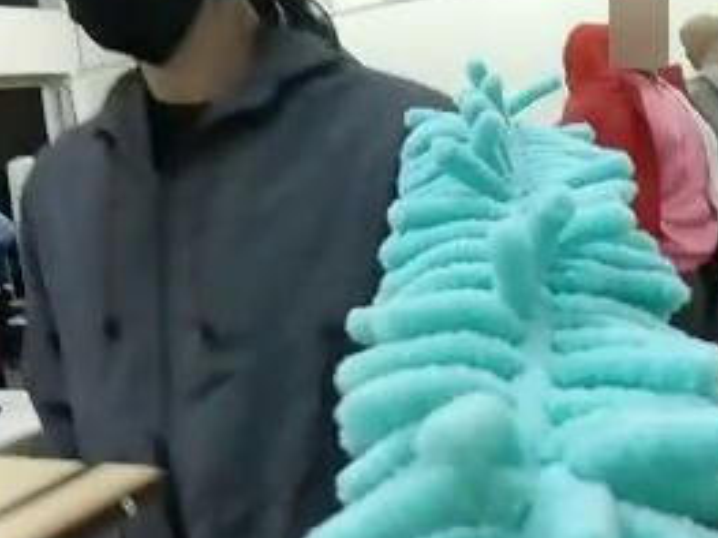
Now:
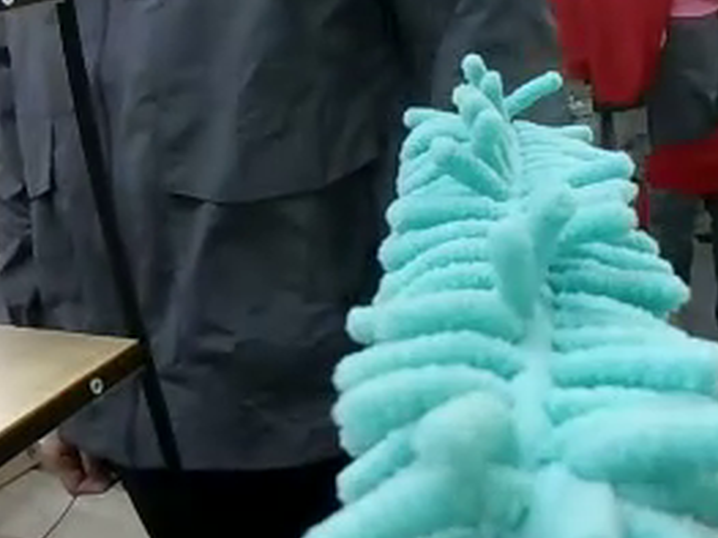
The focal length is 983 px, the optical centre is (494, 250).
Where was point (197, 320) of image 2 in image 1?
out of view
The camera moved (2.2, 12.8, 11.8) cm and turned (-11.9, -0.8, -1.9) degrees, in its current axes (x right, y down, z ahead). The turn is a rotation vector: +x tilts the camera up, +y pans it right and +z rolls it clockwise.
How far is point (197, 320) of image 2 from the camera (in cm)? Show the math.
Same point in image 1: out of view, so can't triangulate
Depth ~ 64.9 cm
